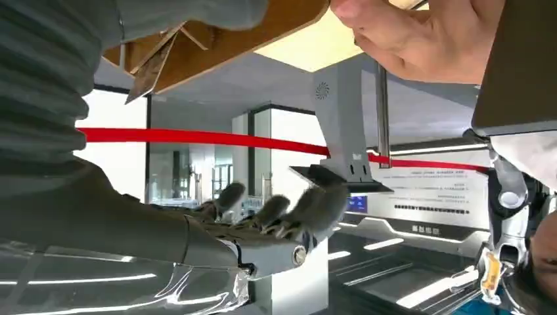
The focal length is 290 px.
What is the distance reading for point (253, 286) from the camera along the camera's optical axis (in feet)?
13.146

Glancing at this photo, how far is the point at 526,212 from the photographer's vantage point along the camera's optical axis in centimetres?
140.4

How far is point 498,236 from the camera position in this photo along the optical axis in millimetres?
1506

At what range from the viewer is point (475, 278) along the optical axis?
4972 millimetres

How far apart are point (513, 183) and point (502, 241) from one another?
310mm

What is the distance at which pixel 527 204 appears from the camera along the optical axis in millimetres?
1411

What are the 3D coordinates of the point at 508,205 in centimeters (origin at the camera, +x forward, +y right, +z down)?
(142.7, 116.3, 23.4)

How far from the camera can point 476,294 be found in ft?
13.717

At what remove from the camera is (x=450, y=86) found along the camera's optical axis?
3.172m

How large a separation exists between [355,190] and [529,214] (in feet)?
3.370

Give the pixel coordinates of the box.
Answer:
(249, 36)

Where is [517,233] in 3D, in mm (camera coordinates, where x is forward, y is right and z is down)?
(1410, 1196, 369)

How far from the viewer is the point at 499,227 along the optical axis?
4.931 feet
